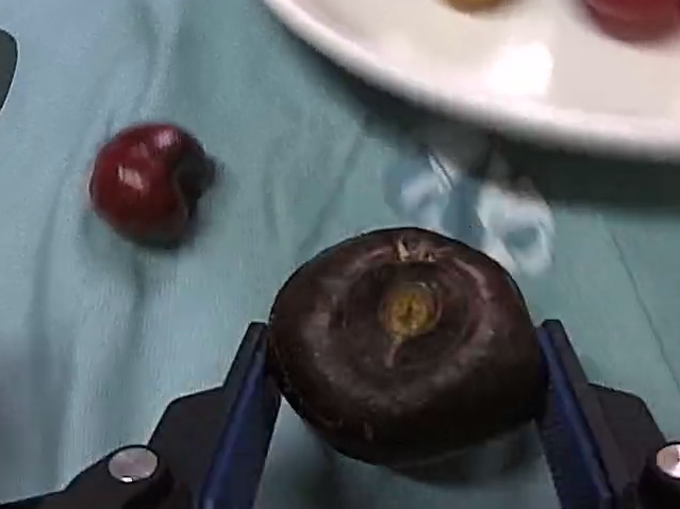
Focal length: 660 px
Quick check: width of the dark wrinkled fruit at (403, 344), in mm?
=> 43
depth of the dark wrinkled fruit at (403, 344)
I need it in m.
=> 0.103
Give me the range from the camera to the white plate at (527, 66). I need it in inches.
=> 6.8
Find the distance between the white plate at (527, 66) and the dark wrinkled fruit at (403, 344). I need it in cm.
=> 9.6
